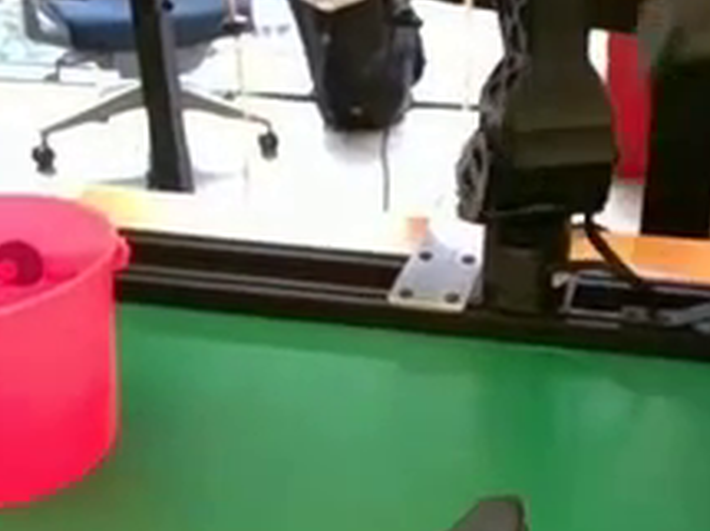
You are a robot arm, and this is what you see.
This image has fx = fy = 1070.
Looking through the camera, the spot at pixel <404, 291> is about 0.7m away.
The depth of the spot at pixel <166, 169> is 2.5m.
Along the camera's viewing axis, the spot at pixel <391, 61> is 3.2m out.
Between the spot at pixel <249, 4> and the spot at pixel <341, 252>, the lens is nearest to the spot at pixel <341, 252>.
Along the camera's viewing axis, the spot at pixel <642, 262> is 0.8m out.
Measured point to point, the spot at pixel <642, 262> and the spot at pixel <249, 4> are 2.6m apart.
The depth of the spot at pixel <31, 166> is 3.1m.
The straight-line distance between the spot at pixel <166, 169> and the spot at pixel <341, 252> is 1.8m.
